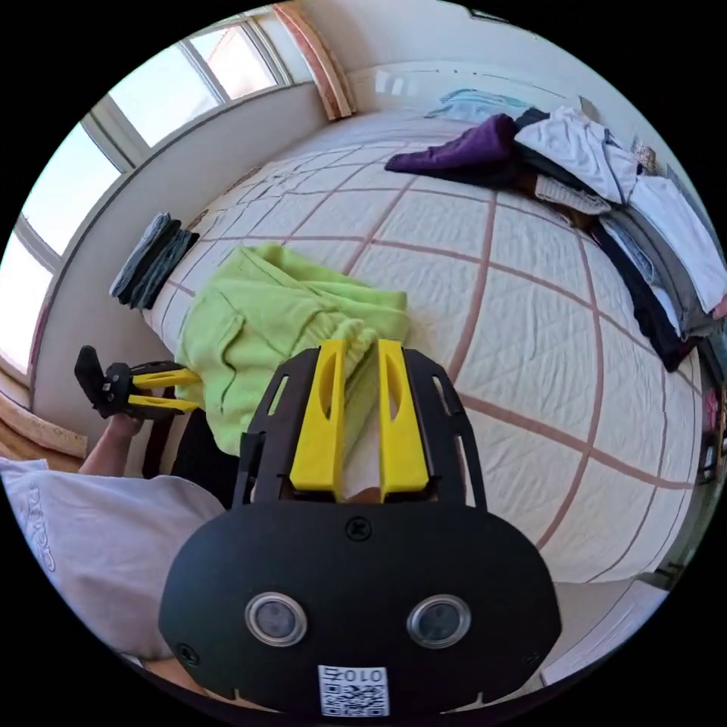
The actual distance between point x=490, y=435 and point x=339, y=264 is close to 30 centimeters.
The estimated distance from point x=499, y=250 to point x=239, y=219 is 72 centimeters.
Of the two, point x=339, y=264 and point x=239, y=219, the farther is point x=239, y=219.
The depth of point x=424, y=225 is 29 centimeters.
The distance from the camera to point x=279, y=229 is 39 centimeters.
Relative to the camera, point x=421, y=226 sits at a depth of 29 centimeters.
